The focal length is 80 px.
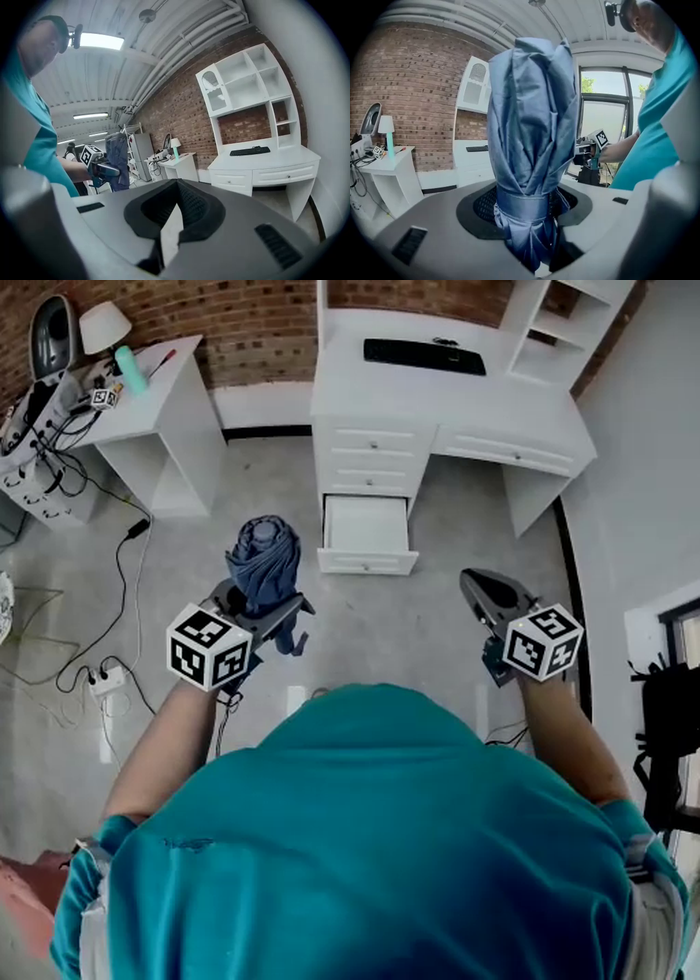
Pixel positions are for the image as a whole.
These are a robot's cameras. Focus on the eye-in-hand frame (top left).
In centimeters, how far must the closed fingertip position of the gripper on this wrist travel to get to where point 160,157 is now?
152.7

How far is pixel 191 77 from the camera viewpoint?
132.7cm

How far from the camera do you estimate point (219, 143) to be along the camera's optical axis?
3.436 ft

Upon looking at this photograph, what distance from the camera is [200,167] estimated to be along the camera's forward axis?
158.6 cm

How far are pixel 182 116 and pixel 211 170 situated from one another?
1.219m

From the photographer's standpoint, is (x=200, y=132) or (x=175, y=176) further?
(x=200, y=132)

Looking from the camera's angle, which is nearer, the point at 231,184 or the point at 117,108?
the point at 231,184

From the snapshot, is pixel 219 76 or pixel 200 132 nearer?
pixel 219 76

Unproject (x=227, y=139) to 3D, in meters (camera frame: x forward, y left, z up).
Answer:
(1.158, -0.772, 0.013)

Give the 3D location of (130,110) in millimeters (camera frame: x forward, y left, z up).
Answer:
(2758, 1718, 1115)

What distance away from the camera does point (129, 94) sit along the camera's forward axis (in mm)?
2339

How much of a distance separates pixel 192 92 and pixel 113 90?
225.0cm

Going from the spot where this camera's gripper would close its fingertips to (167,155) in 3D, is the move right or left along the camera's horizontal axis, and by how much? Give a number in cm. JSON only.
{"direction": "left", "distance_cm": 16.0}

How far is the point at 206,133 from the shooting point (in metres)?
1.385

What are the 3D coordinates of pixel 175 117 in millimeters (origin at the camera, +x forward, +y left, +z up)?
(1799, 38, 493)

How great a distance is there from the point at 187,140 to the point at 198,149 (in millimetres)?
296

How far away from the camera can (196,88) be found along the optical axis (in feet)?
4.332

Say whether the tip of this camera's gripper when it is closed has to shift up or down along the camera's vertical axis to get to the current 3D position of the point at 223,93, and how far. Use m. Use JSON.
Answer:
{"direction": "up", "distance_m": 0.589}

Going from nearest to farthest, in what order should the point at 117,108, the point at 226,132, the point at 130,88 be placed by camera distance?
the point at 226,132 → the point at 130,88 → the point at 117,108

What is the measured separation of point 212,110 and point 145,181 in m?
2.587

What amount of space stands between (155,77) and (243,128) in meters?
1.998

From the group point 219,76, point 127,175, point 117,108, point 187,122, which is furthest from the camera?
point 117,108

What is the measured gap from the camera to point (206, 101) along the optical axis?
37.79 inches

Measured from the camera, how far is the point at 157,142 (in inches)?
96.49

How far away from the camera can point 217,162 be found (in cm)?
80.9

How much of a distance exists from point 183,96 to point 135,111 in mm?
2457

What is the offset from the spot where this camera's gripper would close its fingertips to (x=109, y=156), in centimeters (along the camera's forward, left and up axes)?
(13.7, 23.5, -0.4)
